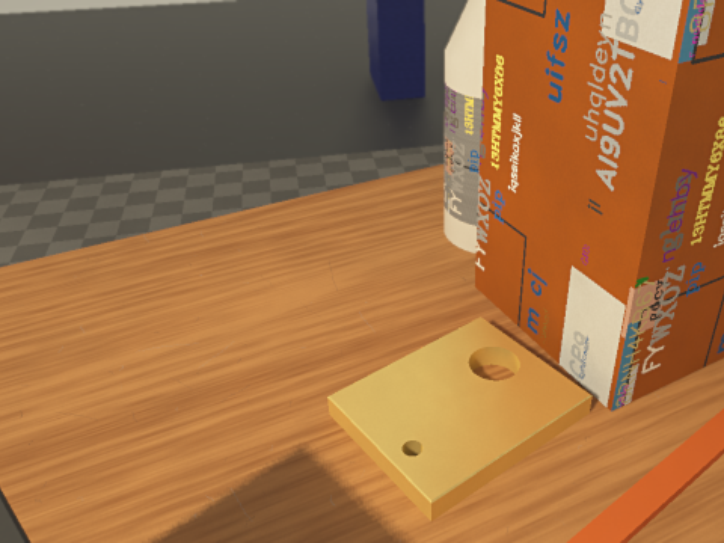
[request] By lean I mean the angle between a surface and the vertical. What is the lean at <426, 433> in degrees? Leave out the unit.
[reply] 90
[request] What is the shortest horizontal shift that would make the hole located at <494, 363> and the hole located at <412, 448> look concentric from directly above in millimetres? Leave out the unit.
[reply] 50
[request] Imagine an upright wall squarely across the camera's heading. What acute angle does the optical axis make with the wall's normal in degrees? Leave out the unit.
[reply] 34
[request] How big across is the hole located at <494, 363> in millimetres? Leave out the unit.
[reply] 19
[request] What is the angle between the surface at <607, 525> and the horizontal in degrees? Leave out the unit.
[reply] 0
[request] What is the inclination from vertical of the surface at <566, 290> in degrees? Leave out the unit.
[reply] 0
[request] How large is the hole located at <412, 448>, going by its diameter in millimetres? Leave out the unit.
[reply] 7
